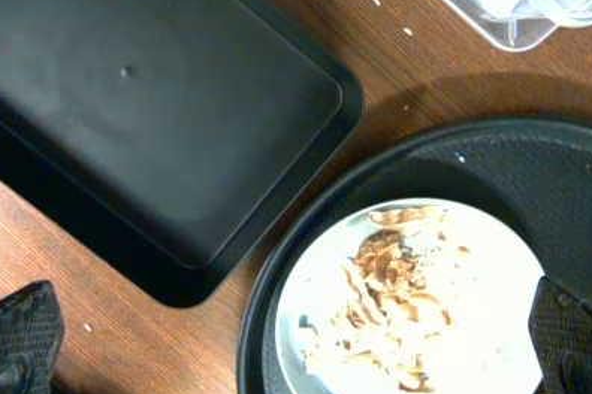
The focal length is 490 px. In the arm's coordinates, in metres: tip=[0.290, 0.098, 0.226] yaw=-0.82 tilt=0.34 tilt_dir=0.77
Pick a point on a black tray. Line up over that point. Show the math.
Black tray: at (57, 30)
Going straight down, the gripper lands at: (301, 144)
Error right in the image ≈ -0.163 m
Error up in the image ≈ 0.074 m
Image right, in the arm's axes = (cos(yaw), sin(yaw)) = (cos(-0.82), sin(-0.82)) = (0.682, -0.731)
Image up, in the arm's axes = (-sin(yaw), cos(yaw)) = (0.731, 0.682)
Move = error right * image right + error up * image up = -0.163 * (0.682, -0.731) + 0.074 * (0.731, 0.682) = (-0.057, 0.170) m
New position = tip + move = (0.290, 0.098) + (-0.057, 0.170) = (0.233, 0.268) m
Distance to move = sqrt((-0.057)^2 + 0.170^2) = 0.179 m
Lined up before moving (within 0.02 m)? 0.179 >= 0.02, so no
